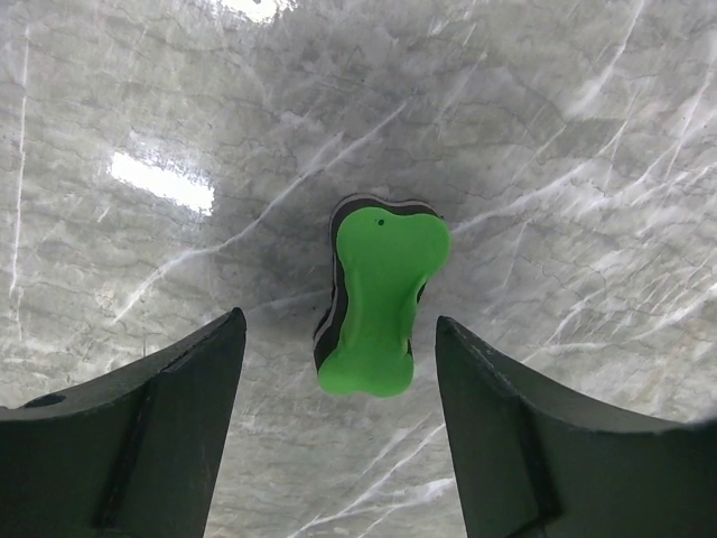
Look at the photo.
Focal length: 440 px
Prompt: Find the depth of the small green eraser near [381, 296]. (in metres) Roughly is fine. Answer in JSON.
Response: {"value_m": 0.15}

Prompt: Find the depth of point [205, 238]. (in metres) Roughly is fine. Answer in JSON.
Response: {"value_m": 0.15}

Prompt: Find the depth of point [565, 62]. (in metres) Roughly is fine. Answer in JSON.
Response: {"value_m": 0.14}

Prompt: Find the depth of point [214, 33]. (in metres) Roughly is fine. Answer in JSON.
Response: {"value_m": 0.13}

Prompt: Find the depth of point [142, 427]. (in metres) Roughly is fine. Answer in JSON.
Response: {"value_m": 0.08}

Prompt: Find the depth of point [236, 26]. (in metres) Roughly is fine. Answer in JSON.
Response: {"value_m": 0.13}

